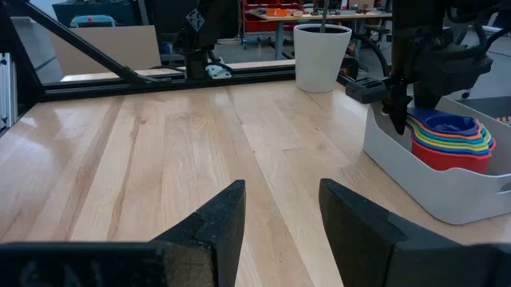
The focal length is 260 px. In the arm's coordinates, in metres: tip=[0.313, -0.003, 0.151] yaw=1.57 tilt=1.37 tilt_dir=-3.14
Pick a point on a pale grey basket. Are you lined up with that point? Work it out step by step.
Pale grey basket: pixel (464, 196)
Going straight down, the gripper lands: below the picture
Error right in the picture ≈ 0.207 m
Error up in the picture ≈ 0.121 m
Picture right, in the arm's axes = (cos(yaw), sin(yaw)) = (cos(1.57), sin(1.57)) = (0.001, 1.000)
Picture up, in the arm's axes = (-sin(yaw), cos(yaw)) = (-1.000, 0.001)
Move = error right * picture right + error up * picture up = 0.207 * (0.001, 1.000) + 0.121 * (-1.000, 0.001) = (-0.121, 0.207) m
Target = tip + move = (0.313, -0.003) + (-0.121, 0.207) = (0.192, 0.204) m
Length of the move = sqrt((-0.121)^2 + 0.207^2) = 0.240 m
Lined up (within 0.02 m)? 0.240 >= 0.02, so no
